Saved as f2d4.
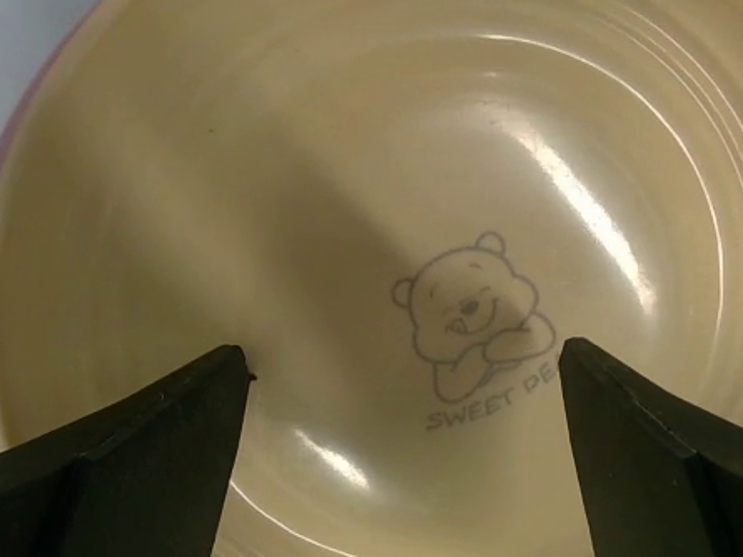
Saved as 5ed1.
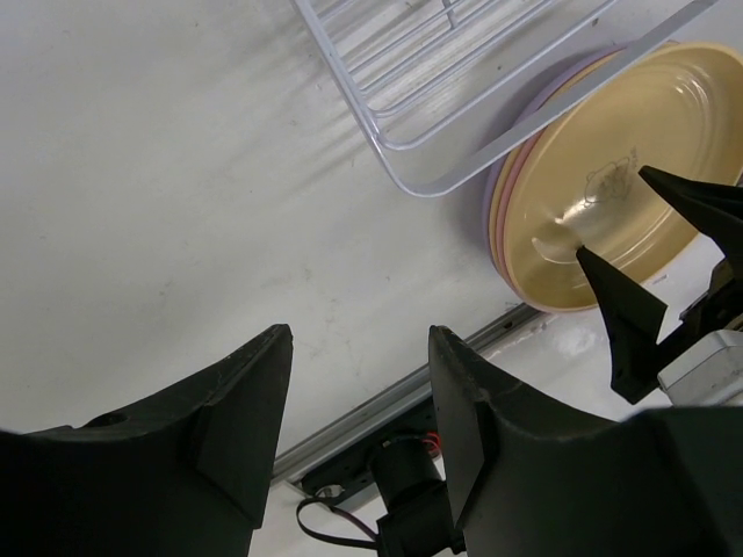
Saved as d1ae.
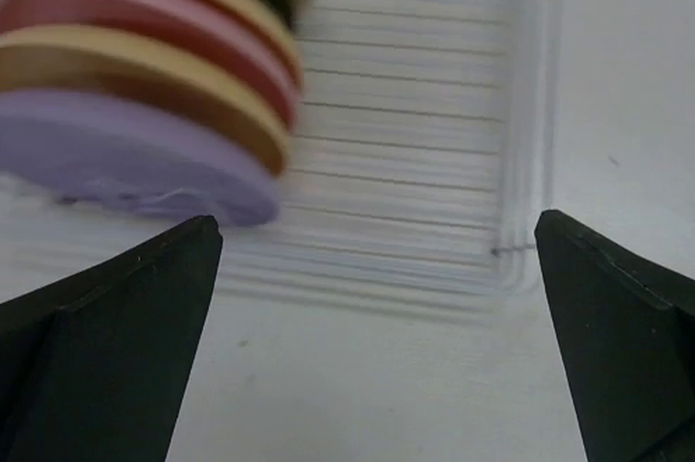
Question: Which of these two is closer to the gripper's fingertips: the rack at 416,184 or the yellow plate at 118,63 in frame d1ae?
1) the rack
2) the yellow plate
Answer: 2

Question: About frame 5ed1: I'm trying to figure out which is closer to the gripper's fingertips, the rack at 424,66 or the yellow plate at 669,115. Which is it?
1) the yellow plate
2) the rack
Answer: 2

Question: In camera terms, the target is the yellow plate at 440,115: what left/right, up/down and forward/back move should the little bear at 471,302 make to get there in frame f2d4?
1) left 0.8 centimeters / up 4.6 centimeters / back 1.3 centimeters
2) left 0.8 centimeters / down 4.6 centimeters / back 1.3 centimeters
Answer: 1

